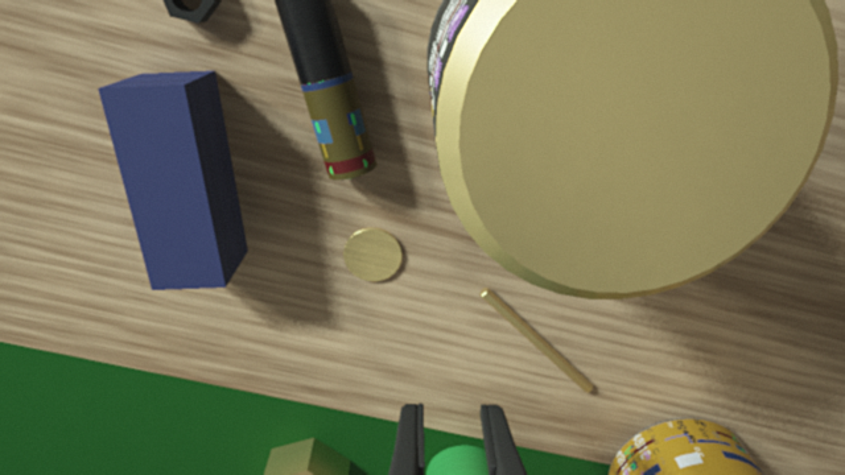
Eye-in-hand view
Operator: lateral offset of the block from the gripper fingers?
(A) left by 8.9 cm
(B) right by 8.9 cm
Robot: A
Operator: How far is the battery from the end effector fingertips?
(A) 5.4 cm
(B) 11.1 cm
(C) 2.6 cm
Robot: B
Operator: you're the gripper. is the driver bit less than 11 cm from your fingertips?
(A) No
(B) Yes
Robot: B
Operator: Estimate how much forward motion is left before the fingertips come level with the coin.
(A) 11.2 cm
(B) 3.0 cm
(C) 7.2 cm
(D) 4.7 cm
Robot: C
